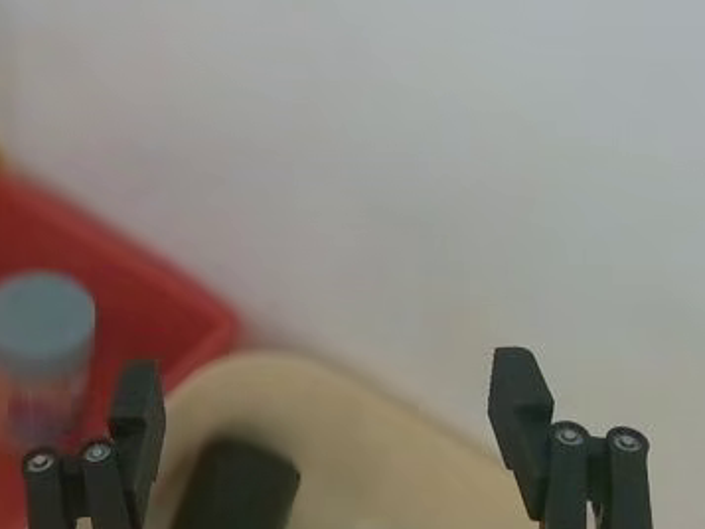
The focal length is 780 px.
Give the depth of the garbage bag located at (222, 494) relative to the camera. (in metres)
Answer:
around 0.350 m
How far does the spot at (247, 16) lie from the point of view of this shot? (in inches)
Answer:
around 12.7 in
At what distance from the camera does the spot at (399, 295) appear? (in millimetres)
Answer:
around 354 mm
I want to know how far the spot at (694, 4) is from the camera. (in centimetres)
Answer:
around 23.5 cm
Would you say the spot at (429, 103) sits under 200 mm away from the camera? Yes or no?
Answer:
no
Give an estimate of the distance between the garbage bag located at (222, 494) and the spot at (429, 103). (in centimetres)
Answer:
around 19.4 cm
